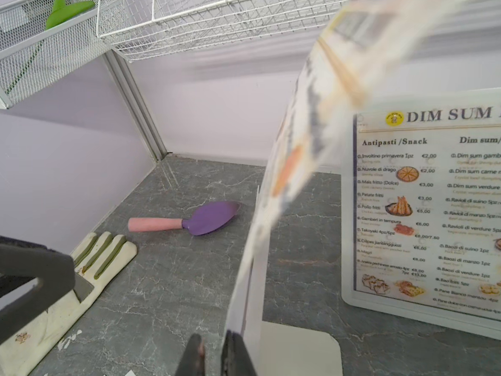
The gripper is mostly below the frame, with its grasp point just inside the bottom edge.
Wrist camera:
closest to fingertips? the purple trowel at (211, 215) / the menu holder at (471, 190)
=> The menu holder
